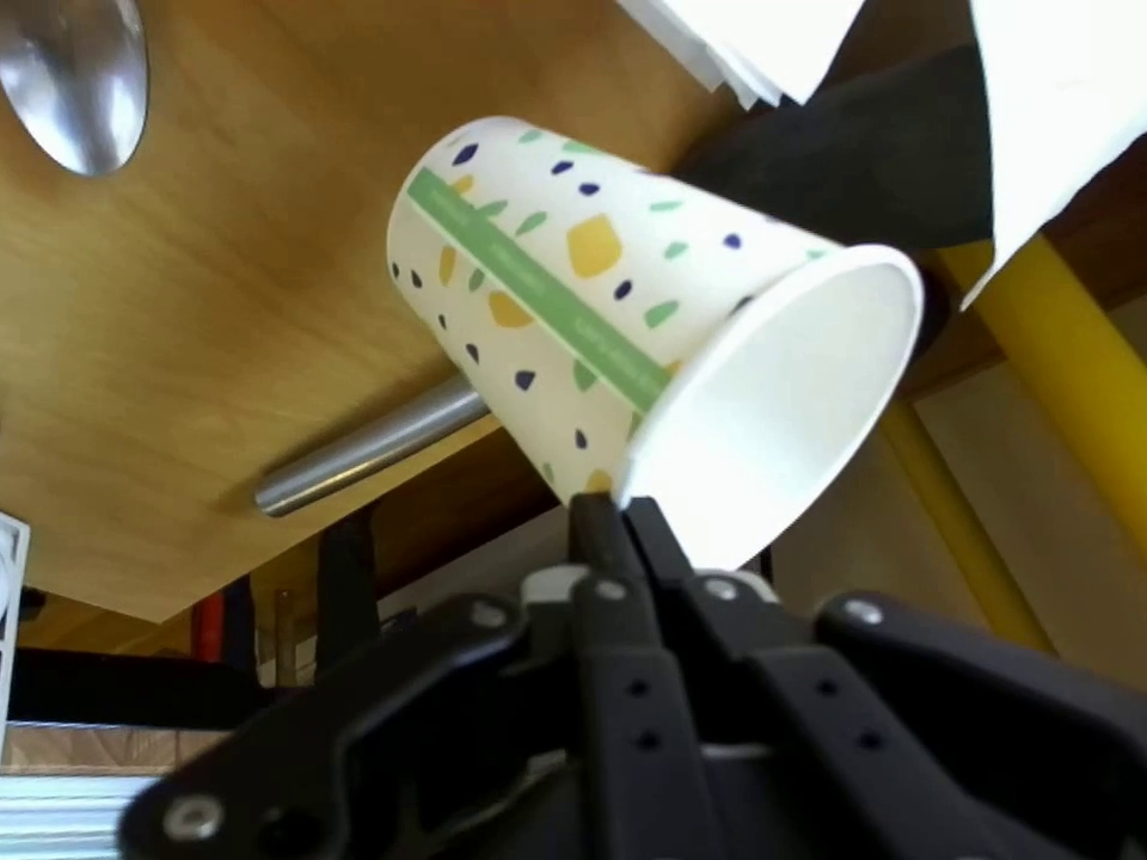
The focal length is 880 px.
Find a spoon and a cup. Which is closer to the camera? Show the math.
Spoon: pixel (63, 43), depth ≈ 22.8 cm
Cup: pixel (675, 338), depth ≈ 15.2 cm
Comparison: 15.2 < 22.8
Closer to the camera: cup
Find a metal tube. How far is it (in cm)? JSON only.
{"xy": [382, 443], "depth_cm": 38.8}
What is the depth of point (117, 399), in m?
0.37
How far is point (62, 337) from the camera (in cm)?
33.4
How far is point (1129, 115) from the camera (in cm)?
29.2
